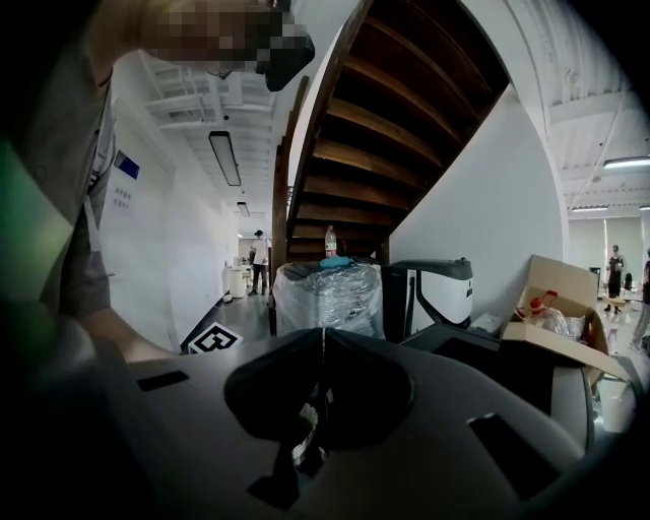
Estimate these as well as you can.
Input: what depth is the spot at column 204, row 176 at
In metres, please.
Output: 2.100 m
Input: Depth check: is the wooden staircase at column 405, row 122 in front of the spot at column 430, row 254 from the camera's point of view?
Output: yes
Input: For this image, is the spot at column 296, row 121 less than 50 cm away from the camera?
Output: no
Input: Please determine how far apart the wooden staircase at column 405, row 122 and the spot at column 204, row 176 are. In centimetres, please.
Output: 299.1 cm
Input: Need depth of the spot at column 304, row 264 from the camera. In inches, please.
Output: 35.8 in
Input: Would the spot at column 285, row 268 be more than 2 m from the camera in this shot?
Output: no
